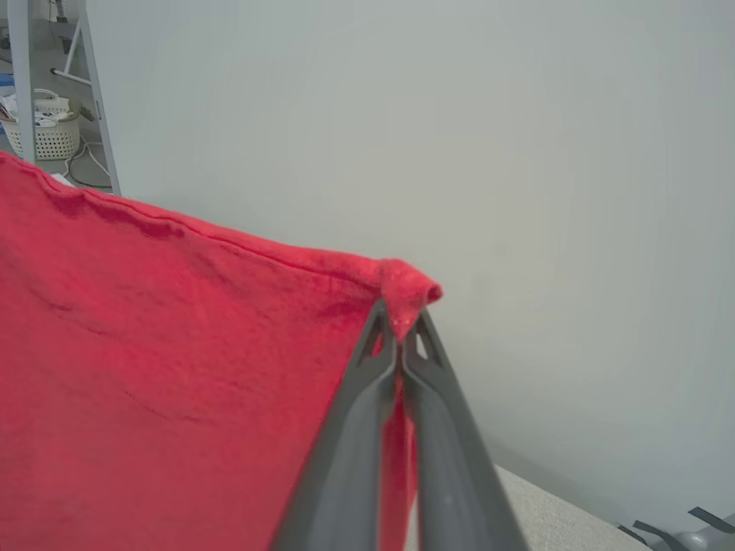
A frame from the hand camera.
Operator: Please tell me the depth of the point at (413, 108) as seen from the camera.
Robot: 40.9 cm
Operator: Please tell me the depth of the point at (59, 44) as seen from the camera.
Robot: 240.7 cm
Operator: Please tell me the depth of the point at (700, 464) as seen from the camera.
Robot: 43.4 cm
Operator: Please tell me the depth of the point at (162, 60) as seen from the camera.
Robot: 56.5 cm
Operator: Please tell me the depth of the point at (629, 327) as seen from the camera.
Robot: 40.3 cm
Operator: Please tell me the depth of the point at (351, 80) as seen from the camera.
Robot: 43.0 cm
